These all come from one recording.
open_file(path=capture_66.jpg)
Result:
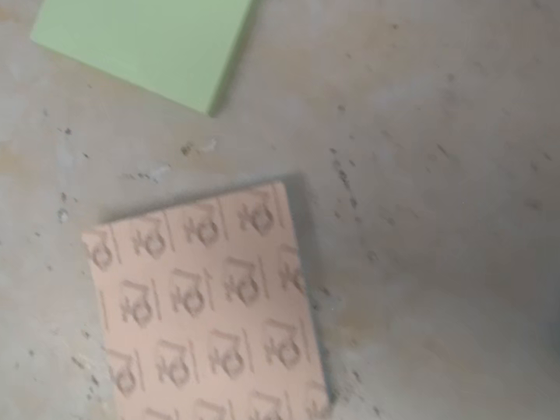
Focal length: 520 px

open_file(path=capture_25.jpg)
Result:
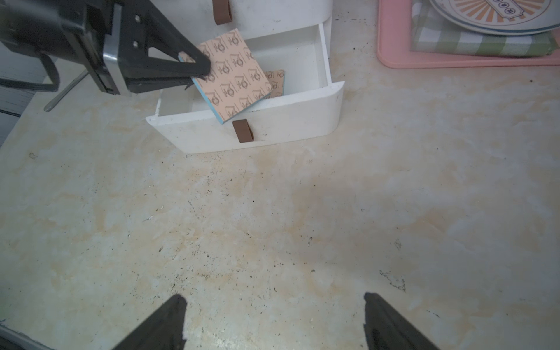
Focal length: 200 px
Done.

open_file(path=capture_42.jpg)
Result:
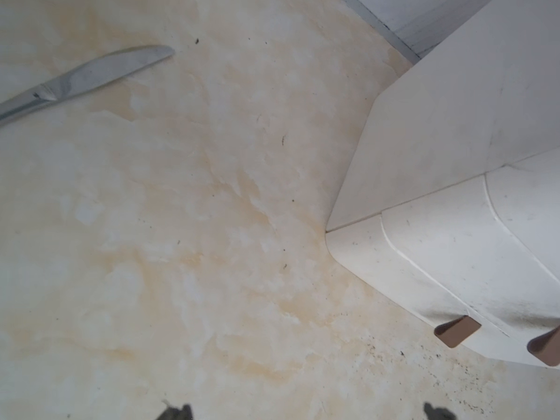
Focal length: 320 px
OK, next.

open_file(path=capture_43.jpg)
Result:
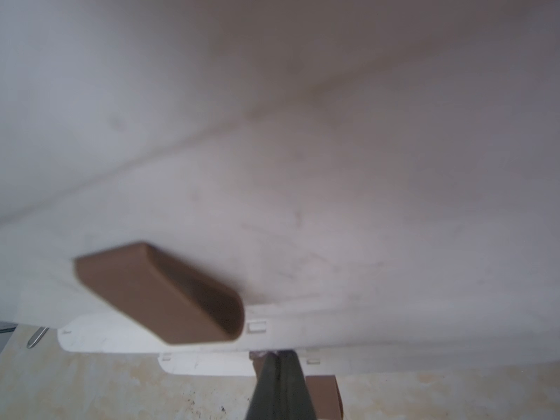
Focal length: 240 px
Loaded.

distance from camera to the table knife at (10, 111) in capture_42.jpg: 21.0 cm.
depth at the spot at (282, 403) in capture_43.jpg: 6.6 cm.
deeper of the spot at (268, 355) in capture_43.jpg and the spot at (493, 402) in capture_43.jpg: The spot at (493, 402) in capture_43.jpg.
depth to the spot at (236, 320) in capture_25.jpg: 23.9 cm.
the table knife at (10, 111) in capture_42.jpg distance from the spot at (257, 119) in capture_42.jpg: 16.8 cm.
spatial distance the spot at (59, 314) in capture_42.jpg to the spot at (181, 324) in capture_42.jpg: 7.3 cm.
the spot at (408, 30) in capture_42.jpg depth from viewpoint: 40.1 cm.
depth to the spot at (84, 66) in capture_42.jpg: 23.4 cm.
